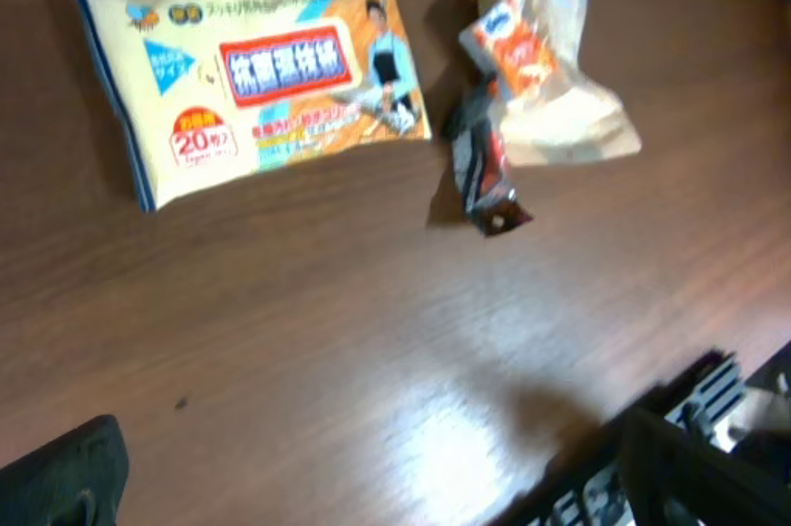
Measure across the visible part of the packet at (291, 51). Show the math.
True span ≈ 20.7 cm
Edge pixels: (110, 99), (401, 23)
Apparent span = sqrt((401 - 110)^2 + (99 - 23)^2) = 301 px
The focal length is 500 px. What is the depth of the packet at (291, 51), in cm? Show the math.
Depth = focal length * true span / apparent span = 500 * 20.7 / 301 = 34.4 cm
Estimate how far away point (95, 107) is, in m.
0.310
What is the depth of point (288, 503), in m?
0.360
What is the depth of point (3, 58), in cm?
28.8
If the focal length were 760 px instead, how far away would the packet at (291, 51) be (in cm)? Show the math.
Depth = focal length * true span / apparent span = 760 * 20.7 / 301 = 52.3 cm
